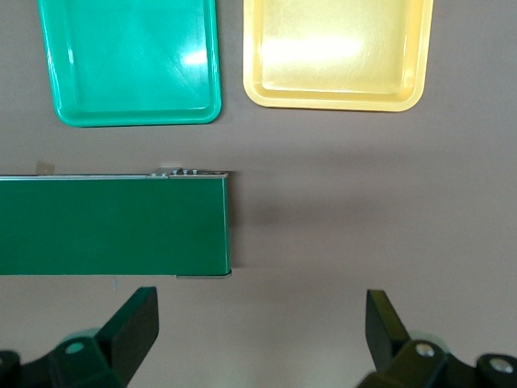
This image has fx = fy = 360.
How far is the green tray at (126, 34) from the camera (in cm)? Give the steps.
Real size ~ 25.2 cm
Edges: (43, 37), (217, 32)
Apparent size = sqrt((217 - 43)**2 + (37 - 32)**2) = 174 px
Depth = focal length * real size / apparent size = 360 * 25.2 / 174 = 52.1 cm
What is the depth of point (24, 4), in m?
0.523
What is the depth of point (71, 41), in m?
0.534
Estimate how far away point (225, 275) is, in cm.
53.7
